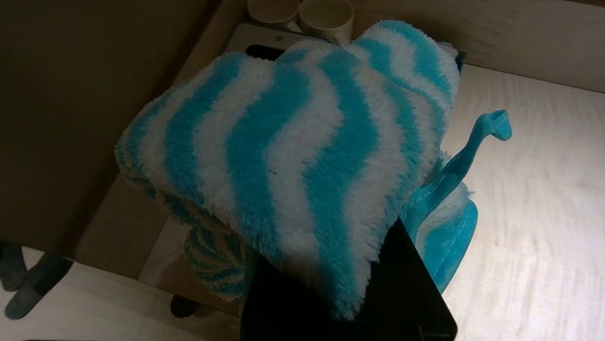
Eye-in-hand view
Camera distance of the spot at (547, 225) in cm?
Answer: That's 50.0 centimetres.
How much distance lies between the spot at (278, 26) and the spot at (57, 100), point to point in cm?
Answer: ~35.8 centimetres
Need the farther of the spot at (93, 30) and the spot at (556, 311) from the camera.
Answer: the spot at (556, 311)
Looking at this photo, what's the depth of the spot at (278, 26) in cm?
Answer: I'd estimate 55.6 centimetres.
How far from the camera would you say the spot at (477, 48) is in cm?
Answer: Close to 59.1 centimetres.
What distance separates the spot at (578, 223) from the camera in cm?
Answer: Looks like 50.2 centimetres.
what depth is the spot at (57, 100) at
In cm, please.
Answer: Depth: 29.8 centimetres.
